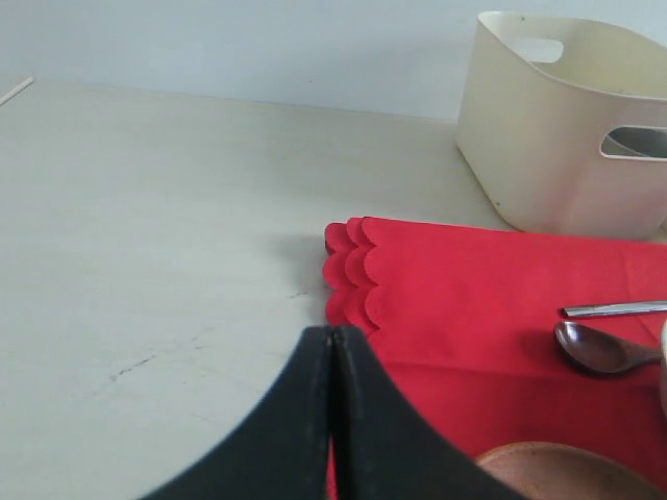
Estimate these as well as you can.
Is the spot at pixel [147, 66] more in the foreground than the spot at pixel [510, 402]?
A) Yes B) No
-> B
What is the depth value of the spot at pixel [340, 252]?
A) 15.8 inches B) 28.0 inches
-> A
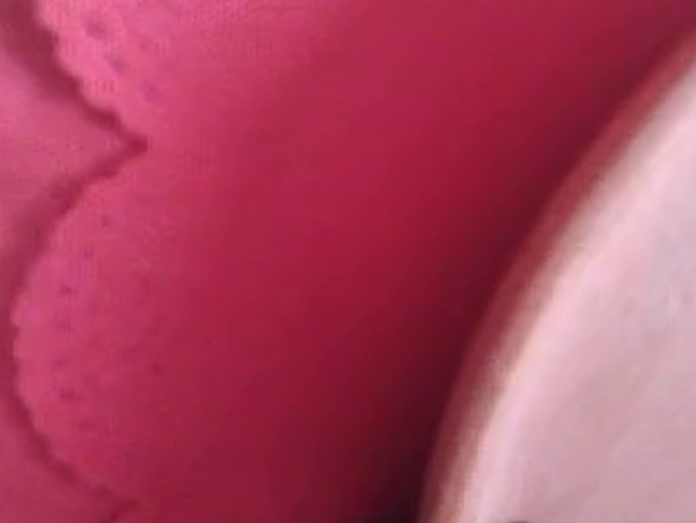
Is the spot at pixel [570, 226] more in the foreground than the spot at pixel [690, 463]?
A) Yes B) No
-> A
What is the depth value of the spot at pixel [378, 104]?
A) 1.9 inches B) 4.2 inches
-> B
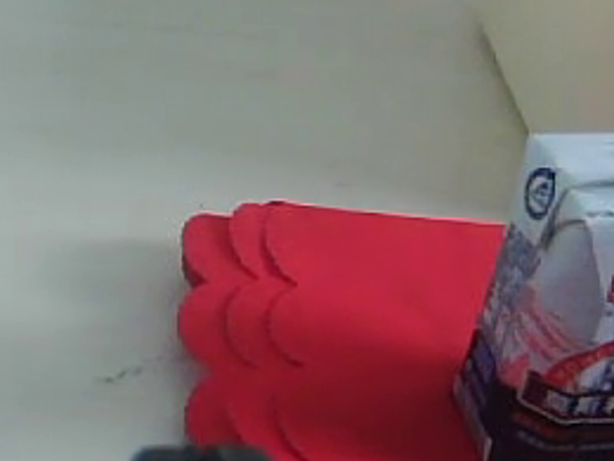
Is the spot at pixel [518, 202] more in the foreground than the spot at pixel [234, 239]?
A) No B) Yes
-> B
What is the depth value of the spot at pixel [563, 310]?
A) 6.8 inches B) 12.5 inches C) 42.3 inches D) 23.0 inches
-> B
